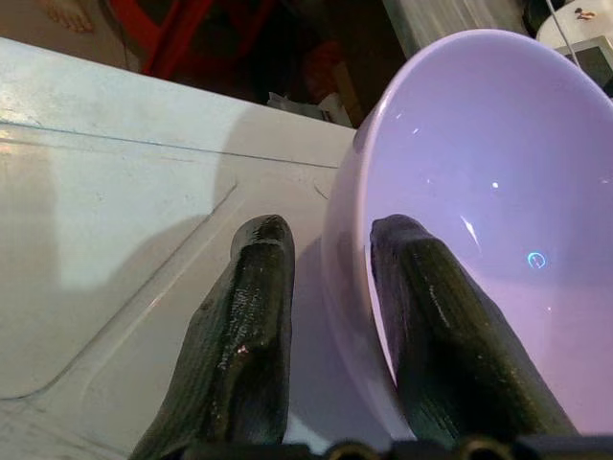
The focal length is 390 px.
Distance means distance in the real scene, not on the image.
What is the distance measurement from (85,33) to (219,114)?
3.548 ft

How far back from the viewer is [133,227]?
0.111 m

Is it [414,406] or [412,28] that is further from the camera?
[412,28]

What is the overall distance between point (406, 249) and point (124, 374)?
2.94 inches

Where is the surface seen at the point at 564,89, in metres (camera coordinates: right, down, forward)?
(0.095, -0.049, 0.143)

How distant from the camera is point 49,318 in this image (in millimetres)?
91

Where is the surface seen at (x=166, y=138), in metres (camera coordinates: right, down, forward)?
(-0.047, -0.029, 0.130)

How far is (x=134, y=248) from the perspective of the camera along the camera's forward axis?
10.9cm

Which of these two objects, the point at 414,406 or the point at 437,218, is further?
the point at 437,218

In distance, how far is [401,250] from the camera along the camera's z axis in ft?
0.248

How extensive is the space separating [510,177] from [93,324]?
0.535ft

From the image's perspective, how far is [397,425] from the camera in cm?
7.8

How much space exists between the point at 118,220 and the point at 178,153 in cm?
3.3

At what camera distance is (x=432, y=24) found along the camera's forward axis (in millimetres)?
368

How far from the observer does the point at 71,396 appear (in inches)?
3.45

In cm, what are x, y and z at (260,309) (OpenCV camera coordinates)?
(-0.8, 1.4, 6.4)

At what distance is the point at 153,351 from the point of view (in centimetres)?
10.2

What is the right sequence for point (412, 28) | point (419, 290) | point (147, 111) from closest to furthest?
point (419, 290)
point (147, 111)
point (412, 28)

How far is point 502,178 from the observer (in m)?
0.166

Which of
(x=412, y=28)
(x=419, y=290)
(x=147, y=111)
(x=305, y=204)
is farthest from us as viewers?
(x=412, y=28)

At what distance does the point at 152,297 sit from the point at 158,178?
0.038 m

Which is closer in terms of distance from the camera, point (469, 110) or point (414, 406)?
point (414, 406)
